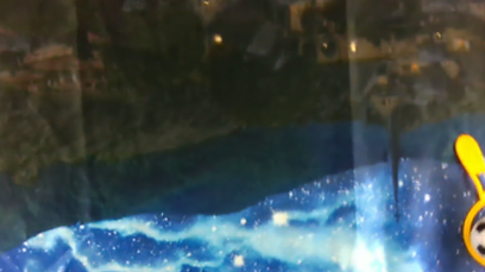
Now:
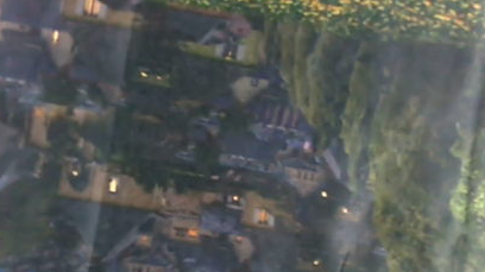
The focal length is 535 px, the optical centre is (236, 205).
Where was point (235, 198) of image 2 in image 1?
[439, 35]
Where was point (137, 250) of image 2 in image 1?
[379, 88]
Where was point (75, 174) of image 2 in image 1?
[325, 45]
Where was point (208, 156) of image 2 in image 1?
[413, 9]
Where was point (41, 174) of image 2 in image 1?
[302, 51]
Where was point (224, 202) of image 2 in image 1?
[431, 40]
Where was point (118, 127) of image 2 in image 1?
[347, 5]
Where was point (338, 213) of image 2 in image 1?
out of view
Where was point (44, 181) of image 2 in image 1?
[306, 56]
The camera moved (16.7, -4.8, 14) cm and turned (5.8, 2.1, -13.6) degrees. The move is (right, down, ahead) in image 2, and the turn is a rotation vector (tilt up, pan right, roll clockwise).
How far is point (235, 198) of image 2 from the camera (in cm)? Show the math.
Match in image 1: (439, 35)
Lens distortion: small
Corrected for the turn = (439, 35) rotated by (-5.8, -2.1, 13.6) degrees = (440, 142)
Disparity in x = 440 - 235 = 205 px
Pixels from centre = 440 - 236 = 204 px
Depth = (focal length · move right - pixels from centre · move ahead) / disparity = (535 · 16.7 - 204 · 14) / 205 = (8934.5 - 2856) / 205 = 6078.5 / 205 = 29.7 cm
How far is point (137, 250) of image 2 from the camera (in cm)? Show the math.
Match in image 1: (379, 88)
Lens distortion: small
Corrected for the turn = (379, 88) rotated by (-5.8, -2.1, 13.6) degrees = (373, 178)
Disparity in x = 373 - 137 = 236 px
Pixels from centre = 373 - 236 = 137 px
Depth = (focal length · move right - pixels from centre · move ahead) / disparity = (535 · 16.7 - 137 · 14) / 236 = (8934.5 - 1918) / 236 = 7016.5 / 236 = 29.7 cm
